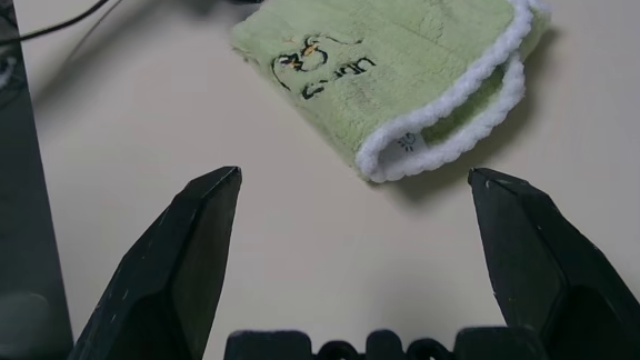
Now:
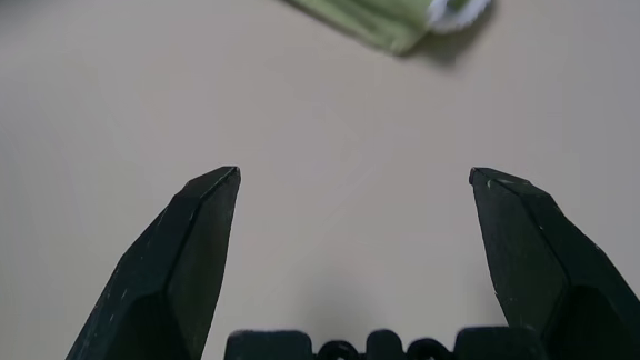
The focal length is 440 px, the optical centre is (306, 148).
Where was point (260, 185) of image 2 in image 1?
[341, 208]
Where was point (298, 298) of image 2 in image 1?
[401, 318]
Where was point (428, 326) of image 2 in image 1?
hidden
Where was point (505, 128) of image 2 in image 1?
[596, 89]
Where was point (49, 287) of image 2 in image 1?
hidden
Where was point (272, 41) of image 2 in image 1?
hidden
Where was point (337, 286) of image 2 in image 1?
[440, 299]
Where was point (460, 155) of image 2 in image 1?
[549, 131]
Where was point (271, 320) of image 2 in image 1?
hidden
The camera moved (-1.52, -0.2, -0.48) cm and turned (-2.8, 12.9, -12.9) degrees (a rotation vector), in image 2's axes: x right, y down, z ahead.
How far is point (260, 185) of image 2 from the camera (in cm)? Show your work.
Same point in image 1: (341, 208)
Lens distortion: small
Without the rotation = (341, 208) rotated by (2.8, -12.9, 12.9) degrees = (230, 182)
Disparity in x = 230 − 260 = -30 px
Pixels from centre = 230 − 306 = -76 px
Depth = (focal length × move right − pixels from centre × move ahead) / disparity = (440 × (-1.52) − (-76) × (-0.48)) / (-30) = (-668.8 − 36.48) / (-30) = -705.28 / (-30) = 23.5 cm
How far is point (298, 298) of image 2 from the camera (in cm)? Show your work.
Same point in image 1: (401, 318)
Lens distortion: small
Without the rotation = (401, 318) rotated by (2.8, -12.9, 12.9) degrees = (264, 297)
Disparity in x = 264 − 298 = -34 px
Pixels from centre = 264 − 306 = -42 px
Depth = (focal length × move right − pixels from centre × move ahead) / disparity = (440 × (-1.52) − (-42) × (-0.48)) / (-34) = (-668.8 − 20.16) / (-34) = -688.96 / (-34) = 20.3 cm
